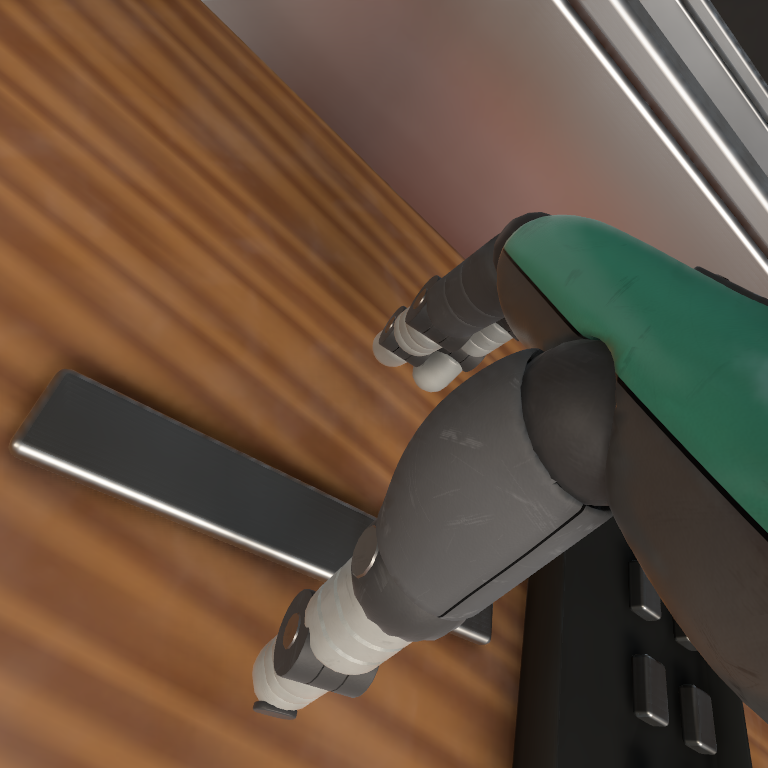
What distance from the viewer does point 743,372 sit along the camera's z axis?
74 millimetres

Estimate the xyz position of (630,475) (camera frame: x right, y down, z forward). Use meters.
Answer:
(0.036, 0.014, 0.082)

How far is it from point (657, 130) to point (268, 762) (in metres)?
0.609

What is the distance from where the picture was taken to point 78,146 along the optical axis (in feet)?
0.796

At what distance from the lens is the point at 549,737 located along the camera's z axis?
0.246 metres

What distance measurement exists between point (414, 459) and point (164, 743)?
140mm

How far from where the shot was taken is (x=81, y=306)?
0.215 metres

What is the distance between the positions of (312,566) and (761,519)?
182mm

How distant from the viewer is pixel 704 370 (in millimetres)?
78

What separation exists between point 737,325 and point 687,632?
0.045m

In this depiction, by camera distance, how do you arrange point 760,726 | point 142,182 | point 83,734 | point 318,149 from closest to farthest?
point 83,734 → point 142,182 → point 318,149 → point 760,726

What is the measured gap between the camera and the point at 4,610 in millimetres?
164

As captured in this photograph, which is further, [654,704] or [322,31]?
[322,31]

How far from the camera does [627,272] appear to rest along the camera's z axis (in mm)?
103

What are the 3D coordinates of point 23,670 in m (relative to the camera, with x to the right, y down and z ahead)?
(-0.105, 0.084, 0.162)

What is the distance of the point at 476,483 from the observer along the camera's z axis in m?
0.100

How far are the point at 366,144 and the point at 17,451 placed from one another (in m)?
0.571

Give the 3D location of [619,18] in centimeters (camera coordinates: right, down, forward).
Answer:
(20.8, -32.2, 48.8)

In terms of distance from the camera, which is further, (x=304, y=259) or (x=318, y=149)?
(x=318, y=149)

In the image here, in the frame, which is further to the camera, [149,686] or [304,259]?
[304,259]

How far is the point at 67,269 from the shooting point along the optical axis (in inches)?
8.56

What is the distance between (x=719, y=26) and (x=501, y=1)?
3.275ft

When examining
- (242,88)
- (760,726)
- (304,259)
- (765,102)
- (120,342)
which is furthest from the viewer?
(765,102)
